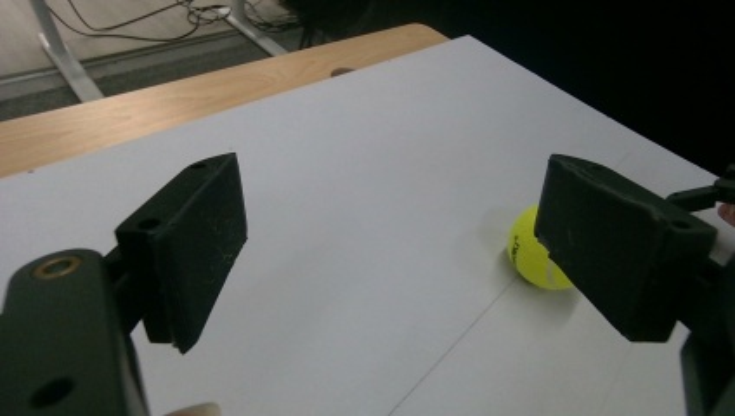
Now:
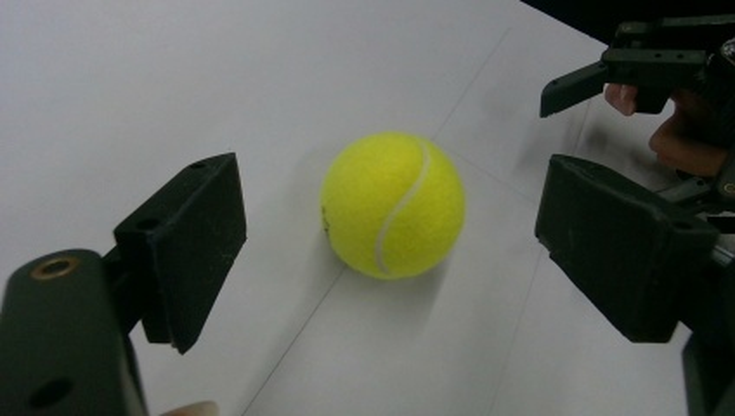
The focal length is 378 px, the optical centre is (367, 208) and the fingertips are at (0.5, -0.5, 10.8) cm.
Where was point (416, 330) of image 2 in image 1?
[554, 330]
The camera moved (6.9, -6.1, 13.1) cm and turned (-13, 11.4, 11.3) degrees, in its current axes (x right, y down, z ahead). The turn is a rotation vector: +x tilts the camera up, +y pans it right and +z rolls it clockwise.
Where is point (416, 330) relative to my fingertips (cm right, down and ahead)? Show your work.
In image 1: (554, 330)
Lens distortion: small
With the camera's turn undone = (554, 330) rotated by (13, -11.4, -11.3) degrees = (473, 208)
Parallax in y = 208 − 330 = -122 px
Pixels from centre = 208 − 208 = 0 px
Depth = (focal length × move down − pixels from centre × move ahead) / parallax = (378 × (-6.1) − 0 × 13.1) / (-122) = (-2305.8 − 0) / (-122) = -2305.8 / (-122) = 18.9 cm
Right of the camera = (x − centre x) × depth / focal length = (416 − 367) × 18.9 / 378 = 2.4 cm
Down from the camera = (y − centre y) × depth / focal length = (330 − 208) × 18.9 / 378 = 6.1 cm
Offset = (right, down, depth) − fingertips = (2.4, 6.1, 18.9) − (0.5, -0.5, 10.8) = (1.9, 6.6, 8.1) cm
Is that point where the fingertips would close? no
